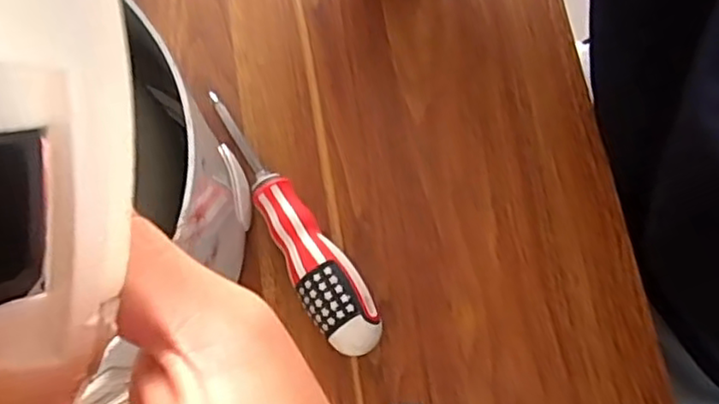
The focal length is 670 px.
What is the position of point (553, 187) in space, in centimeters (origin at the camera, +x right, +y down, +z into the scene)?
(12.2, -0.9, 42.2)

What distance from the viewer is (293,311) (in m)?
0.399

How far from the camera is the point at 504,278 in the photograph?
40.6 cm

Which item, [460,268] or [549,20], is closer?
[460,268]

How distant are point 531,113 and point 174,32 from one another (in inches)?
9.62

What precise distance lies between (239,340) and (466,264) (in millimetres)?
292

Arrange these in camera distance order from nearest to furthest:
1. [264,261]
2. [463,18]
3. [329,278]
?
[329,278]
[264,261]
[463,18]

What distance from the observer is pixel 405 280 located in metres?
0.402

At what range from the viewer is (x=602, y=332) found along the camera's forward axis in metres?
0.394

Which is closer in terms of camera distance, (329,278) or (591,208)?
(329,278)

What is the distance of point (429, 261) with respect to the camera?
40.7cm

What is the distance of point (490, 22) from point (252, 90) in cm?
16.5

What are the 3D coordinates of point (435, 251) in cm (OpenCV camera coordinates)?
(4.6, 3.0, 40.9)

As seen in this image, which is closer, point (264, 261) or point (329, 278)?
point (329, 278)

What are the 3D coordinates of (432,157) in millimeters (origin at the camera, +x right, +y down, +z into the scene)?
(47, -28, 426)

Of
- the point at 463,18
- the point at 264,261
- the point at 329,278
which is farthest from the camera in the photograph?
the point at 463,18

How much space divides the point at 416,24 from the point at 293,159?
0.407 ft

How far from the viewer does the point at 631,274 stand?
40.2 cm

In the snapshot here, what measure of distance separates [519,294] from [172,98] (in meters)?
0.239

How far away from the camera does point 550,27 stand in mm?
447

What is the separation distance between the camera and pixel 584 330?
15.56 inches

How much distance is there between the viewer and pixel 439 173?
0.424 m

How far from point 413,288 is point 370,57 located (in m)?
0.155
